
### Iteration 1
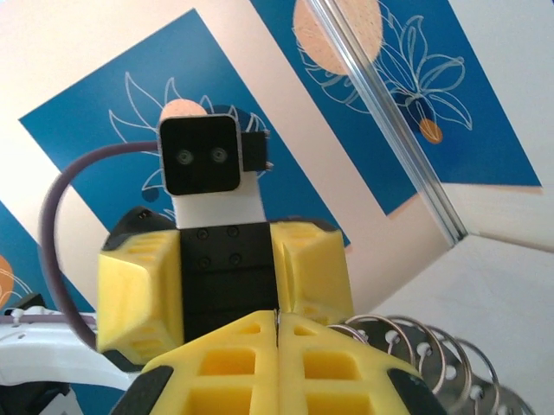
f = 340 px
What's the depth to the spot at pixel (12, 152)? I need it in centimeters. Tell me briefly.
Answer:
That's 65.5 centimeters.
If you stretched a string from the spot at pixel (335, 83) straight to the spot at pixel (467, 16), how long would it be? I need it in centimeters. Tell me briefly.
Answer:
roughly 31.4 centimeters
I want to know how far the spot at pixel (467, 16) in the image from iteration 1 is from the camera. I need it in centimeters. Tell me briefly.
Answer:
It's roughly 47.9 centimeters from the lens.
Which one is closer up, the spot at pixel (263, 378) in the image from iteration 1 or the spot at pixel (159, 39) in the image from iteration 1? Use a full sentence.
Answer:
It's the spot at pixel (263, 378) in the image from iteration 1.

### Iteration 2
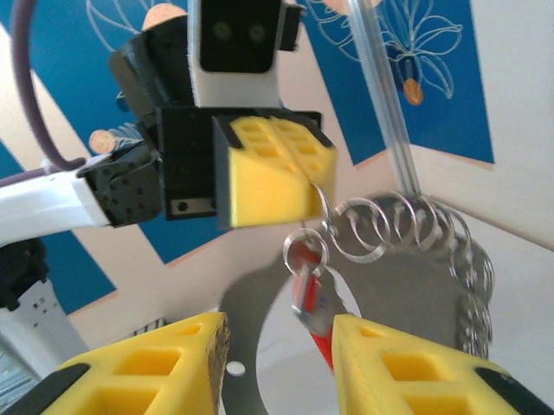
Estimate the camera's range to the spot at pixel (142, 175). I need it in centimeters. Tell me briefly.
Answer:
Approximately 28.2 centimeters.
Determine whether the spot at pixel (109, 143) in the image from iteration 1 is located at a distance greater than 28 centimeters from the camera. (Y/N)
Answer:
Y

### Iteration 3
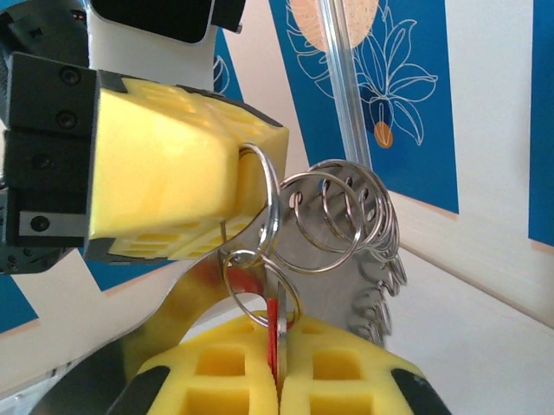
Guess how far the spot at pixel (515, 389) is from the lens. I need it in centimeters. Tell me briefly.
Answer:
Approximately 43.6 centimeters.
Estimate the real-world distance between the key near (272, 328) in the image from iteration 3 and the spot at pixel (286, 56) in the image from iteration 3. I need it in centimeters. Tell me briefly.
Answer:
roughly 72.9 centimeters

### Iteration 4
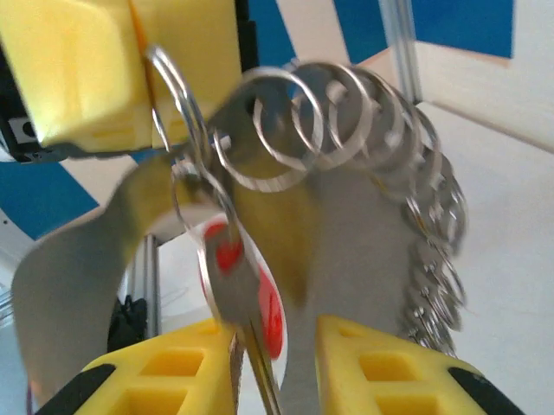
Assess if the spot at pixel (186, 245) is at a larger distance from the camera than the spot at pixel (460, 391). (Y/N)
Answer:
Y
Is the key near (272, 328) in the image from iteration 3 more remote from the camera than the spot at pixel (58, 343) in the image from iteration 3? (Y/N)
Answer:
N
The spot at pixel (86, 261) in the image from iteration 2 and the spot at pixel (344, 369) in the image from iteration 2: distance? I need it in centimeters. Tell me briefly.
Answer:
Straight line: 80.9 centimeters.
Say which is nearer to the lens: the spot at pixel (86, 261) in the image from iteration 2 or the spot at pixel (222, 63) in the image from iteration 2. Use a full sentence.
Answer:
The spot at pixel (222, 63) in the image from iteration 2 is closest.
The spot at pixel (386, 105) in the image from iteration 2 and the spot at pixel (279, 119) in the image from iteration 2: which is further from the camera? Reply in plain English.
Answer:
Farther: the spot at pixel (386, 105) in the image from iteration 2
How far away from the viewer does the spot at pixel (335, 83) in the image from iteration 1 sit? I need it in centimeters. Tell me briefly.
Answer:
76.1 centimeters.
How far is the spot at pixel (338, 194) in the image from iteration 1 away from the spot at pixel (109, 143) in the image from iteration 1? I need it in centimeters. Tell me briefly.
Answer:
About 50.1 centimeters, straight-line.
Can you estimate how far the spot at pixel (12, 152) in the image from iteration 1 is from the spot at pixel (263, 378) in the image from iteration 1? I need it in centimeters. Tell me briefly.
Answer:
Approximately 79.4 centimeters.
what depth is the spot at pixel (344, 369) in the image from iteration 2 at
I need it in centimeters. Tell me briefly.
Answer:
Roughly 8.0 centimeters.
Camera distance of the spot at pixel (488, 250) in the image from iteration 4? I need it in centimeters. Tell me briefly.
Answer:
Maybe 45.9 centimeters.
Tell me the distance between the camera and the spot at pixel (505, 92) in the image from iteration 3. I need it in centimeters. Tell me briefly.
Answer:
Roughly 45.5 centimeters from the viewpoint.
